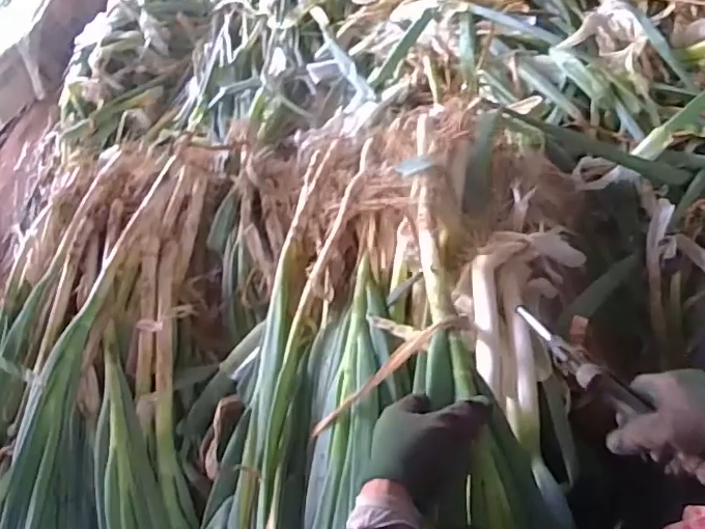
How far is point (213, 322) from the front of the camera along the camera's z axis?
0.972 meters

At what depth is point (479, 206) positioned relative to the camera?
33.15 inches

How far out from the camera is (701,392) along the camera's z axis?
425 millimetres

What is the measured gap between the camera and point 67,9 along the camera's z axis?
2425mm

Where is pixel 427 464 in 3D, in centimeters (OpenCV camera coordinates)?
(5.2, 16.1, 49.7)

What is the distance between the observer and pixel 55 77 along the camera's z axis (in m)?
2.312

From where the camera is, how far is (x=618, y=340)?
824 mm

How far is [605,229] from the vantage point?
98.3 cm

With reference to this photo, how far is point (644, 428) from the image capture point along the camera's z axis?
432mm

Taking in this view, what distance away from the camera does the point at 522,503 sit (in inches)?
20.39
